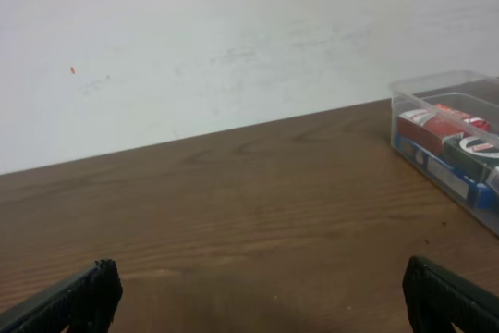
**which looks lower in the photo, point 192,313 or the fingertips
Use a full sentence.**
In the photo, point 192,313 appears lower than the fingertips.

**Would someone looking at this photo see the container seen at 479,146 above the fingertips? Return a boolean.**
True.

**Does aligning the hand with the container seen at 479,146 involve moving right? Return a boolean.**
True

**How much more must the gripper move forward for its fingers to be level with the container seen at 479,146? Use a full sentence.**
Projected onto the approach axis, the distance from the fingertips to the container seen at 479,146 comes to 24.7 centimeters.

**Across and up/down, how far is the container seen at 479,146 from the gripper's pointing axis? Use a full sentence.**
To line the gripper up with the container seen at 479,146 in its own frame, it should move 25.8 centimeters right and 5.7 centimeters down.

